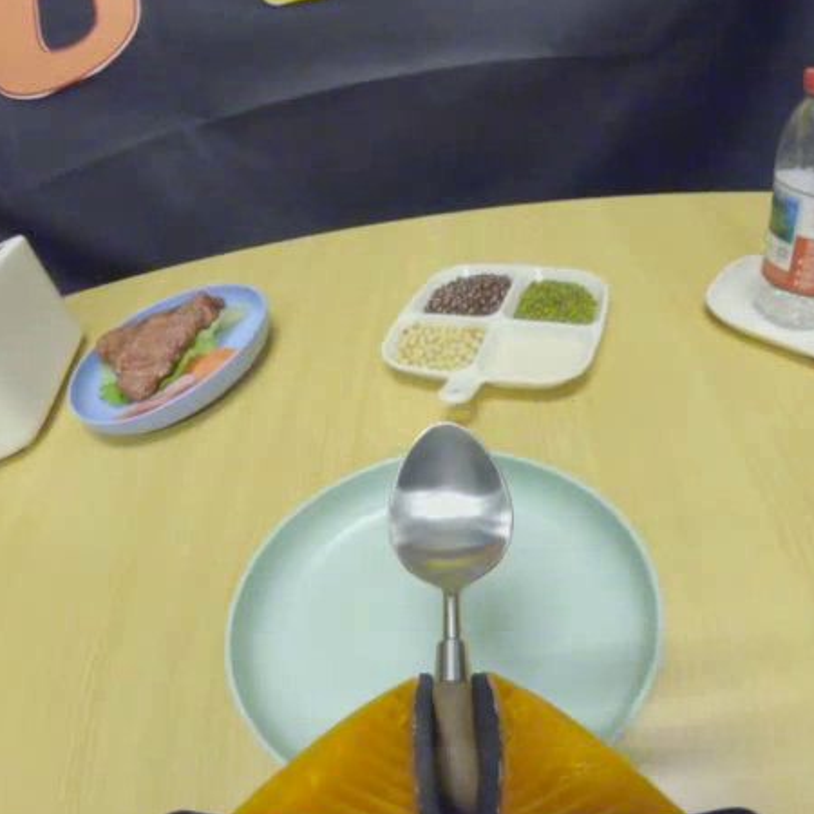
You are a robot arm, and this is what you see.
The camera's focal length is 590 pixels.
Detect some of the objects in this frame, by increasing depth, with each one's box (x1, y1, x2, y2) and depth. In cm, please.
light green plate: [226, 456, 662, 760], 27.1 cm
white divided dish: [382, 264, 610, 405], 41.2 cm
brown meat: [94, 293, 224, 402], 44.4 cm
blue plate: [67, 284, 268, 436], 44.8 cm

